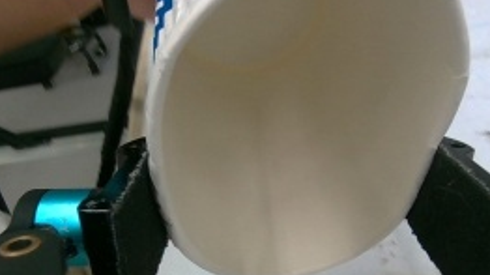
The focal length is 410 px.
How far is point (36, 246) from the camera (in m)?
0.067
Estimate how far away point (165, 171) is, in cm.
8.4
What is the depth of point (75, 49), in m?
1.993
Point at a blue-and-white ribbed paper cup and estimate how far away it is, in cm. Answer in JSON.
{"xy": [309, 75], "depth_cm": 12.0}
